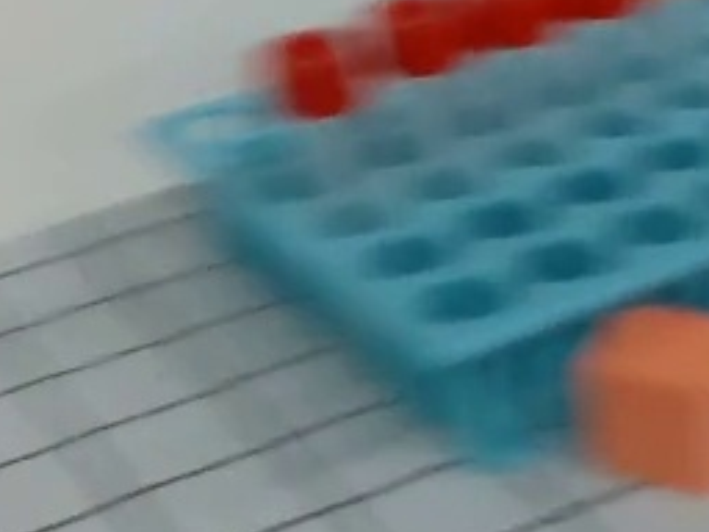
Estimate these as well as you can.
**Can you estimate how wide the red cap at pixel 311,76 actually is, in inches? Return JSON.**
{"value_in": 0.9}

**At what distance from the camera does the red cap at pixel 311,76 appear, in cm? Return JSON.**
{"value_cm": 48.8}

